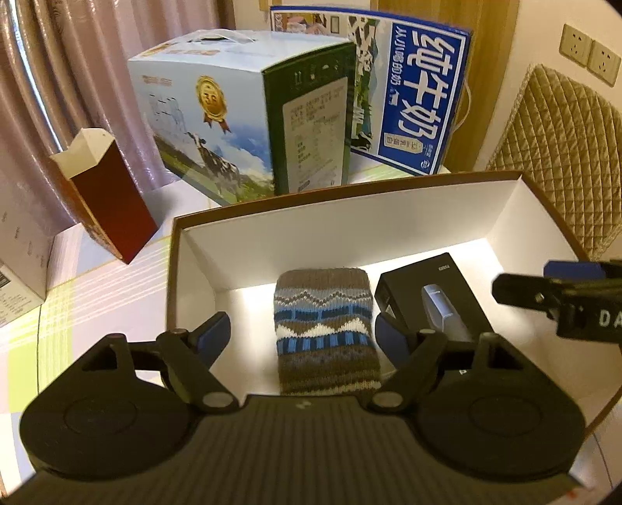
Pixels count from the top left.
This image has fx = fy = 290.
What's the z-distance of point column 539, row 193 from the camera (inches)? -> 8.6
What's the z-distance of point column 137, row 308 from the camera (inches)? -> 11.1
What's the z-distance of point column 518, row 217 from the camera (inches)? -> 10.1
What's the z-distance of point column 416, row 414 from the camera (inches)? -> 2.1
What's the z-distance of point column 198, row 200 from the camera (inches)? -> 15.0
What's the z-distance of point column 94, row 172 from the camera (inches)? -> 8.9
